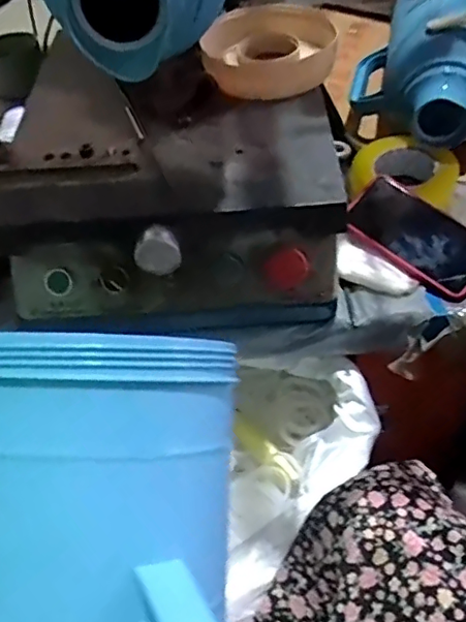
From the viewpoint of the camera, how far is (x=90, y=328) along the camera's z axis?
2.083 ft

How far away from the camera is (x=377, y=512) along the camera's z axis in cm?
47.9

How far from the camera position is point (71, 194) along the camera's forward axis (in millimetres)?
584

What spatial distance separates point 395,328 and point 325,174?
19.8 centimetres

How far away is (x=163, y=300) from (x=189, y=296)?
0.095ft

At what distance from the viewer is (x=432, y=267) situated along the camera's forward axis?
2.146 feet

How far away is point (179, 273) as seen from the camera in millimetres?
623

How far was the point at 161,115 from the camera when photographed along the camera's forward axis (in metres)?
0.643

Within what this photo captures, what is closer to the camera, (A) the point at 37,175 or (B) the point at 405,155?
(A) the point at 37,175

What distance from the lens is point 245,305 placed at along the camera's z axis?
2.118ft

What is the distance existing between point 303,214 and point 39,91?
0.390m

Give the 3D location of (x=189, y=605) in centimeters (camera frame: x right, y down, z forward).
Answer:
(-1.9, 13.1, 25.3)

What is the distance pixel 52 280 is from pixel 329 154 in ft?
1.019

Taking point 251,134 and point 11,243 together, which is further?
point 251,134

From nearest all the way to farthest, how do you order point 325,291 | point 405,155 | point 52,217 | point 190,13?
1. point 190,13
2. point 52,217
3. point 325,291
4. point 405,155

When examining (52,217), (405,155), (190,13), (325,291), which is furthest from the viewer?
(405,155)

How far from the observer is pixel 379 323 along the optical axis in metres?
0.641

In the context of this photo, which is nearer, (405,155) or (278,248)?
(278,248)

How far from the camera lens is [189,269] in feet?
2.039

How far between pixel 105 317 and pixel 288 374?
25.7 centimetres

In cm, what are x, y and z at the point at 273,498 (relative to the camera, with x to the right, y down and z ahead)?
(4.9, 22.7, 69.9)

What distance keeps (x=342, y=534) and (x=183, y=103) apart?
469 millimetres

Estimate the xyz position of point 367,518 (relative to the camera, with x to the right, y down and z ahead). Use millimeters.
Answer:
(111, 171, 476)
